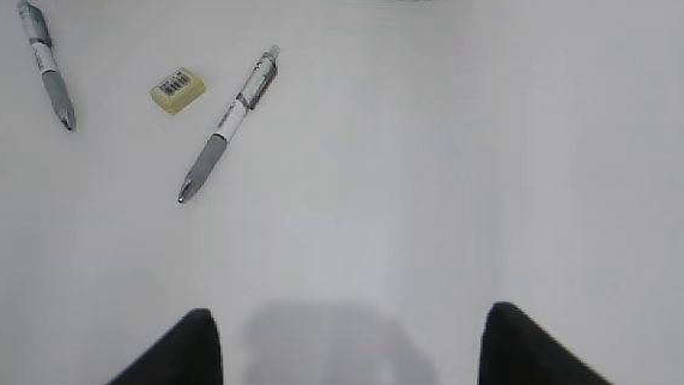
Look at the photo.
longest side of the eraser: 3 centimeters
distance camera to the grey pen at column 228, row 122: 40 centimeters
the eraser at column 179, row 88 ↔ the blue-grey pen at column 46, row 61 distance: 10 centimeters
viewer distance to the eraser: 41 centimeters
